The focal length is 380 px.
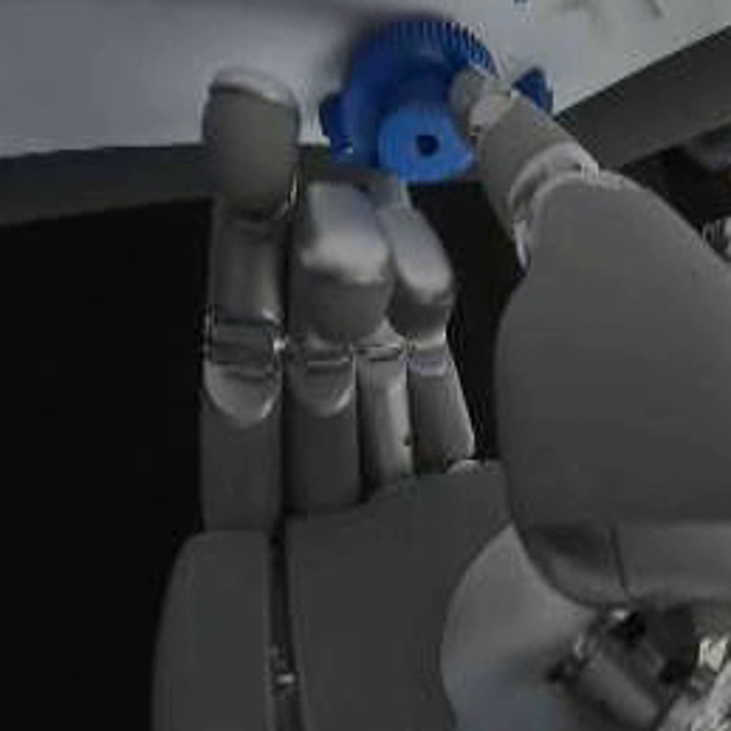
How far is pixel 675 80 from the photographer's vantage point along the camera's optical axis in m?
0.180

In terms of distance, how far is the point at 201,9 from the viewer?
82 millimetres

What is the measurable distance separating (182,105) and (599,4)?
16.6cm

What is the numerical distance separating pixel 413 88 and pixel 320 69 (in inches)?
1.58

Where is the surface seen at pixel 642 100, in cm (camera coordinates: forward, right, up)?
(21.5, 21.9, 16.7)

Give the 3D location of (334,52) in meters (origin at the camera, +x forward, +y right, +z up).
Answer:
(0.115, -0.016, 0.086)

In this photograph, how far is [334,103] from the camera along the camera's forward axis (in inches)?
5.61

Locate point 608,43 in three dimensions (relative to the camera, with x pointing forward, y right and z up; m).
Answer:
(0.123, 0.109, 0.118)

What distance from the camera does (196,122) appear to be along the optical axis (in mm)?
143

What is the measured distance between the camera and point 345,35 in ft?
0.350

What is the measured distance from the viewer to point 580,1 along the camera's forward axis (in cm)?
9.5

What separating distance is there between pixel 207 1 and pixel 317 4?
1.26 inches

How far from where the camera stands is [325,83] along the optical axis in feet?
0.442

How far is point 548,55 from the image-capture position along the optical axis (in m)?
0.133

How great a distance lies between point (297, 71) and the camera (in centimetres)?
12.3
